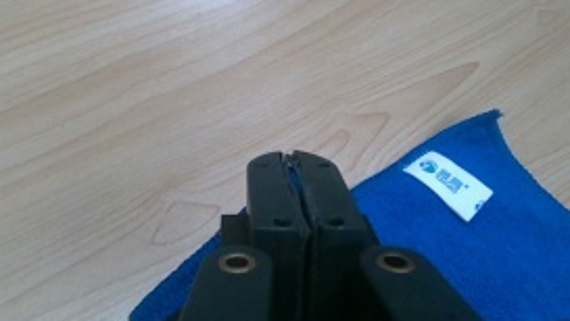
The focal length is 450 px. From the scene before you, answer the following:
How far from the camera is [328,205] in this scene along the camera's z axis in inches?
3.54

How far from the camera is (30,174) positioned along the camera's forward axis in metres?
0.179

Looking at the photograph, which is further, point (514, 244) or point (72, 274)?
point (514, 244)

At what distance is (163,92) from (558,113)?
0.209 m

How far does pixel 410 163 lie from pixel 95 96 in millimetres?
150

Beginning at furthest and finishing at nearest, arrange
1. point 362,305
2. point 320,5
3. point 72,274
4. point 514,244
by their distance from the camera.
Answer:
point 320,5 > point 514,244 > point 72,274 > point 362,305

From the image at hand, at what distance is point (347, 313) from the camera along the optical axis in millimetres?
81

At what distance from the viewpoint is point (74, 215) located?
174 mm

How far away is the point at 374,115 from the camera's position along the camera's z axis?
0.757 ft

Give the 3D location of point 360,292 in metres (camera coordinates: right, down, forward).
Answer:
(0.012, 0.021, 0.074)

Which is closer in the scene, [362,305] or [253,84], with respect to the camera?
[362,305]

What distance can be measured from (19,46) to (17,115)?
0.041 m

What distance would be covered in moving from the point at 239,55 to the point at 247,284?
18.2cm

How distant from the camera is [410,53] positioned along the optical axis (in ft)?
0.848

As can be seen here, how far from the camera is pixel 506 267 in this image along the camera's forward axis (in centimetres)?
19.9

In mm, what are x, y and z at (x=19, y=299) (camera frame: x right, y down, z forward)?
(-96, 50, 155)

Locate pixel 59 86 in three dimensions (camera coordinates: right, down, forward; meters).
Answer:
(-0.105, -0.035, 0.202)

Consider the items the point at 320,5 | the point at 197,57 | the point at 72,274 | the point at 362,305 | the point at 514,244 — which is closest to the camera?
the point at 362,305

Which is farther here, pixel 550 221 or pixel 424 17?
pixel 424 17

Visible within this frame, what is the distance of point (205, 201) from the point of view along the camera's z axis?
18.9cm

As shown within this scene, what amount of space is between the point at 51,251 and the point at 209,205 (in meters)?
0.064

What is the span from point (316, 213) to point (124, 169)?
0.414ft

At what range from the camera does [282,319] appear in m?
0.081
